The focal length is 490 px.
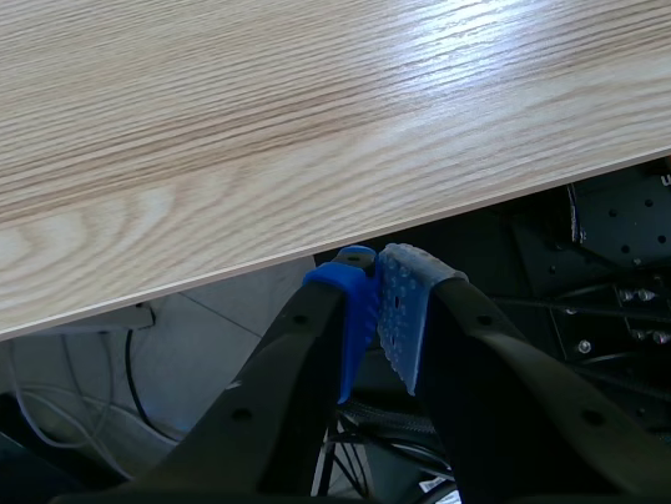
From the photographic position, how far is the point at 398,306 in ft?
0.373

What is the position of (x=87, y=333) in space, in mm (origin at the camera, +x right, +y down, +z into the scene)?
(-455, 150, 902)

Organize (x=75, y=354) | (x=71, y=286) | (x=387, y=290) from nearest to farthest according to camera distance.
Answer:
(x=387, y=290), (x=71, y=286), (x=75, y=354)

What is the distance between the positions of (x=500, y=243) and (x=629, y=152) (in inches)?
9.06

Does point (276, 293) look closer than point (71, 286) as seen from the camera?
No

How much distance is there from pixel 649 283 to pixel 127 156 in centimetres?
34.6

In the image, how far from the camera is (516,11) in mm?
173

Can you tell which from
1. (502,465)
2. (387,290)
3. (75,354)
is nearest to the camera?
(502,465)

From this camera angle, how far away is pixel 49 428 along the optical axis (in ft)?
2.900

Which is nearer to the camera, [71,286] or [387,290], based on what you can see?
[387,290]

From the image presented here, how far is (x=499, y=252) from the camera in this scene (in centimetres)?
39.2

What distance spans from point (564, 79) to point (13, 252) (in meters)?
0.201

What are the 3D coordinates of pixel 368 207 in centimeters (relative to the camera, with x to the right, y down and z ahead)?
(1.1, -1.5, 16.6)

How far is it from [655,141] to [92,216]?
0.195 m

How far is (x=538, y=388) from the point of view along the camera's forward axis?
0.226ft

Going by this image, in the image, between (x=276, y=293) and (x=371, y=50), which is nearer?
(x=371, y=50)

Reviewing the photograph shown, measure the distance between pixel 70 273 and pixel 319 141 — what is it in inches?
3.80

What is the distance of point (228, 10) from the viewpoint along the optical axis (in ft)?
0.578

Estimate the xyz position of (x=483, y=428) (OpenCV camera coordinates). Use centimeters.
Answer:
(2.5, 3.0, 8.2)

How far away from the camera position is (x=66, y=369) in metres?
0.896

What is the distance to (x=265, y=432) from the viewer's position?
0.062 metres

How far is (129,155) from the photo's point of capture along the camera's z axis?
171 millimetres

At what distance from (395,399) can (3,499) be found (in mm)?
739
